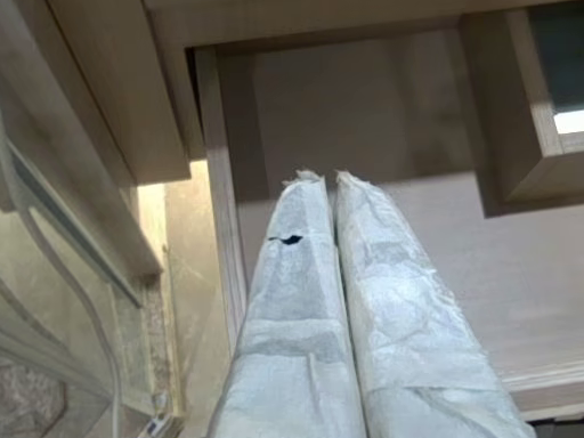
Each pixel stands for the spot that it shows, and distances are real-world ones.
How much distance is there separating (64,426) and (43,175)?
41.2 centimetres

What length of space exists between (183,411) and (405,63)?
0.446 meters

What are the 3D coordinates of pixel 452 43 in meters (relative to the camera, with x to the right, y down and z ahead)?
(0.151, -0.166, 0.703)

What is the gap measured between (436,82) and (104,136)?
321 millimetres

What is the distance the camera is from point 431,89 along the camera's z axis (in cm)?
69.0

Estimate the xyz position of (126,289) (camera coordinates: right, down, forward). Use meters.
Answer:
(-0.173, 0.073, 0.736)

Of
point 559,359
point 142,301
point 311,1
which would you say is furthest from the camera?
point 142,301

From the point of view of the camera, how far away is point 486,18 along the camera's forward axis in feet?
2.052

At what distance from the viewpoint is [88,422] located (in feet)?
2.560

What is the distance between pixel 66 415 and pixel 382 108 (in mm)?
473

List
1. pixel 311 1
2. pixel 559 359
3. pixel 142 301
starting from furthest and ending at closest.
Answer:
pixel 142 301 → pixel 559 359 → pixel 311 1

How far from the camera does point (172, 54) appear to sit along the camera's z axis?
51.2 centimetres

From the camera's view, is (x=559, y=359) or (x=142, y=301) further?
(x=142, y=301)

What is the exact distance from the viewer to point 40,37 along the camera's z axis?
1.303 ft

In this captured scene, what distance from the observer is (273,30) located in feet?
1.691

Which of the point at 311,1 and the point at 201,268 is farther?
the point at 201,268

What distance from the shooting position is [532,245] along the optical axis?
64.8 centimetres

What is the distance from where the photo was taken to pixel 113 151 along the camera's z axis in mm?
580

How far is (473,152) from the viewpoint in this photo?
67.3 cm

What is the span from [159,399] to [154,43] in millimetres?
428

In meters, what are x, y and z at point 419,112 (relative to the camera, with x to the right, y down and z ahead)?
(0.116, -0.098, 0.682)

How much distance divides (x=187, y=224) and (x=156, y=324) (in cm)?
14.6
